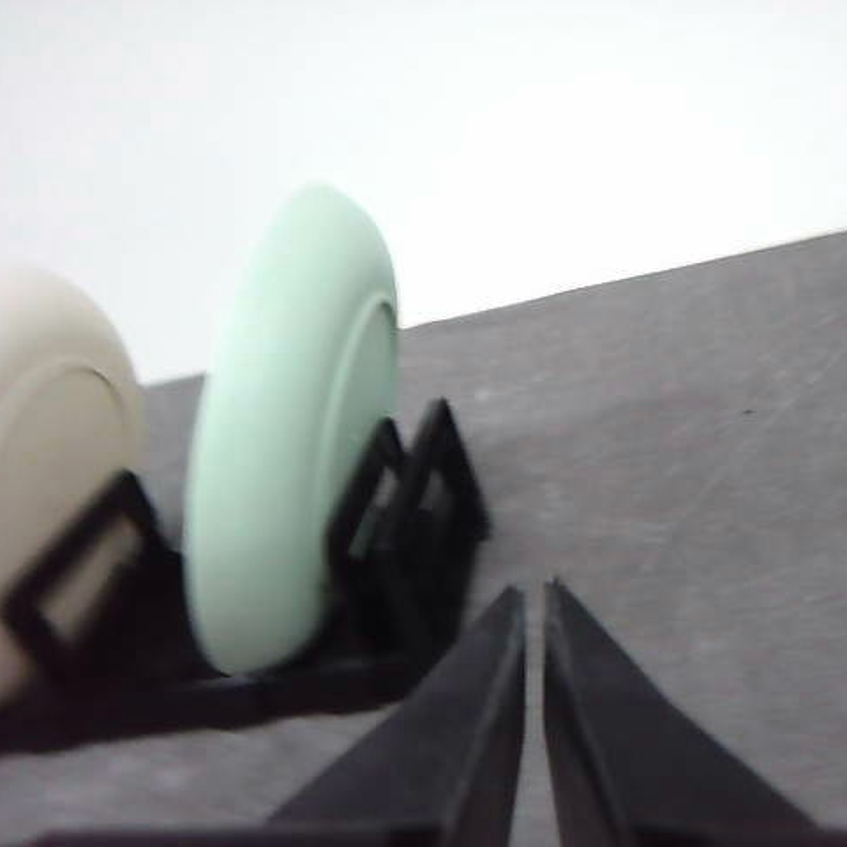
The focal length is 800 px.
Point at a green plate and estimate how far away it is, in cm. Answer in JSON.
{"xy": [299, 389], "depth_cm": 25.3}
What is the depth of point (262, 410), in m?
0.244
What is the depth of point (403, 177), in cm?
69.2
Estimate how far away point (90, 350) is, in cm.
36.6
